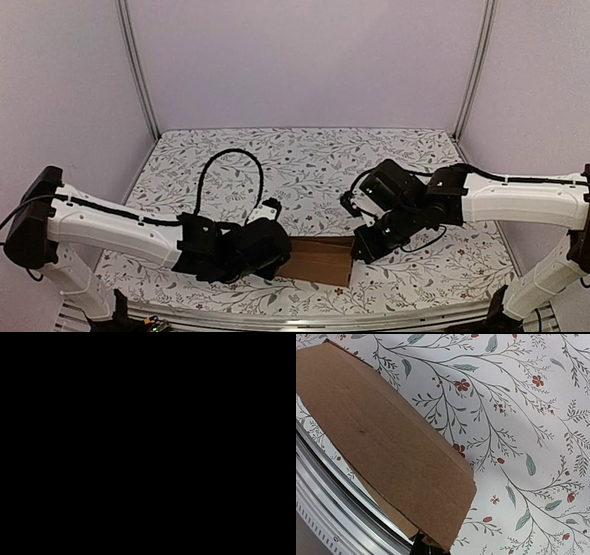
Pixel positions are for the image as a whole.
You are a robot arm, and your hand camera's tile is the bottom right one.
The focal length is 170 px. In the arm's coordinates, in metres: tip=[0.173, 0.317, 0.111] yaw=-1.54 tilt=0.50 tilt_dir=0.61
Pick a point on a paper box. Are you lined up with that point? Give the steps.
Paper box: pixel (381, 448)
Where the gripper would land: (454, 486)
Gap right in the image ≈ -0.019 m
Gap up in the image ≈ 0.050 m
Image right, in the arm's axes = (cos(yaw), sin(yaw)) = (cos(-1.54), sin(-1.54)) = (0.031, -1.000)
Image up, in the arm's axes = (-sin(yaw), cos(yaw)) = (1.000, 0.031)
Move = gap right × image right + gap up × image up = -0.019 × (0.031, -1.000) + 0.050 × (1.000, 0.031) = (0.049, 0.021) m
New position = tip + move = (0.173, 0.317) + (0.049, 0.021) = (0.222, 0.338) m
Length of the move = √(0.049² + 0.021²) = 0.053 m
Lined up (within 0.02 m)? 0.053 ≥ 0.02, so no
